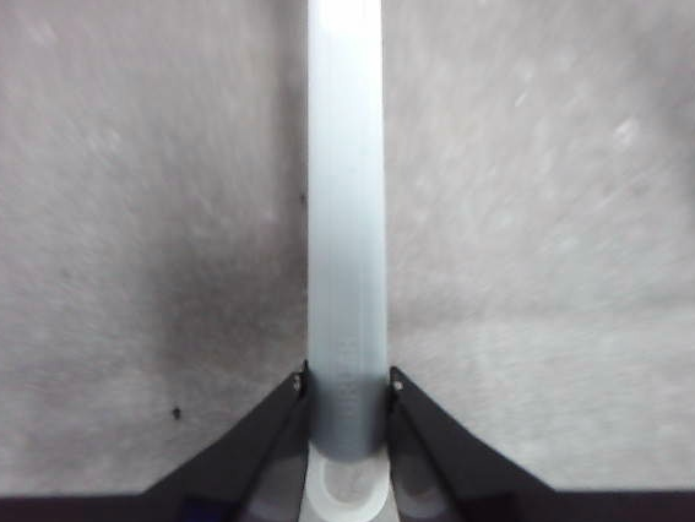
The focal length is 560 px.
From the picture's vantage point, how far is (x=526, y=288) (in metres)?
0.302

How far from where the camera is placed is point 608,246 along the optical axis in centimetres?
33.0

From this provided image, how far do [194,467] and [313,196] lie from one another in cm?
5.7

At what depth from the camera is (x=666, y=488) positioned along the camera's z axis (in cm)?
27.2

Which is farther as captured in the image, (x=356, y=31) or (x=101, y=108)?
(x=101, y=108)

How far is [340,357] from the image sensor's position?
114 millimetres

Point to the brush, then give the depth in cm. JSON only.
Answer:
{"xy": [347, 223], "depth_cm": 11.3}

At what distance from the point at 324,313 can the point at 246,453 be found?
35mm

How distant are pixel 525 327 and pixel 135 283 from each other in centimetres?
19.4

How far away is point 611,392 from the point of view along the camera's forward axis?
0.942 feet

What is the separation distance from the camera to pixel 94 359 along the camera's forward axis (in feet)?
0.758

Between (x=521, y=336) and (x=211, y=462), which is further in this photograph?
(x=521, y=336)

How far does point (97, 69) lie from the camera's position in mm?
294

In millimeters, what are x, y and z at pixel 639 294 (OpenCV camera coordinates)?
(167, 19, 320)

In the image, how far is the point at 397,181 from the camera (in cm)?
31.2

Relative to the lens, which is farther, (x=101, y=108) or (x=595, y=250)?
(x=595, y=250)

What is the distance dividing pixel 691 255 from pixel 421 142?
18.1cm

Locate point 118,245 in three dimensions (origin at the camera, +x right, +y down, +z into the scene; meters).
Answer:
(-0.105, -0.007, 0.255)
